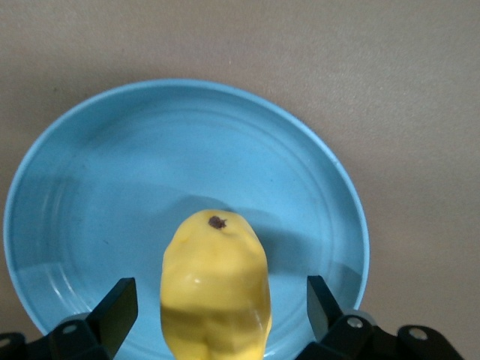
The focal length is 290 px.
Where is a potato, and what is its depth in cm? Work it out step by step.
Position in the image: (216, 277)
Edges: (160, 285), (268, 285)
Span in the image = 268 - 160 = 108 px
Physical span ~ 4.6 cm
Depth = focal length * physical span / span in the image = 290 * 4.6 / 108 = 12.4 cm
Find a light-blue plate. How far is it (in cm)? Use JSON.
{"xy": [113, 173], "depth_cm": 15.8}
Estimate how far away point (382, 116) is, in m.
0.151
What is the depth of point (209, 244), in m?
0.120
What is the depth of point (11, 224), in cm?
15.4
